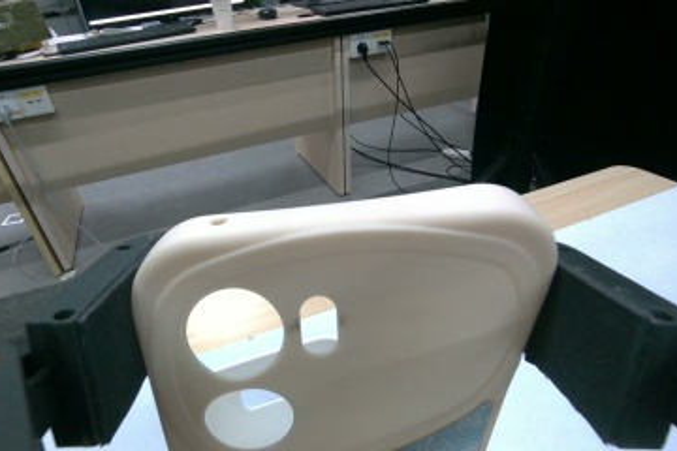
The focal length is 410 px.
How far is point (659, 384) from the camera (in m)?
0.065
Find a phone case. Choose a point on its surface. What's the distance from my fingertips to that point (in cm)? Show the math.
Where the fingertips would meet: pixel (336, 253), depth ≈ 11.4 cm
Phone case: pixel (346, 320), depth ≈ 7.9 cm
Forward = object depth - fingertip depth = 7.9 - 11.4 = -3.5 cm
Right of the fingertips ≈ -0.1 cm
Down from the fingertips ≈ 1.1 cm
Total distance = √(forward² + right² + down²) = √((-3.5)² + (-0.1)² + 1.1²) = 3.7 cm
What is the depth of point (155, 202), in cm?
203.2
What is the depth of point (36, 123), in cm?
133.9
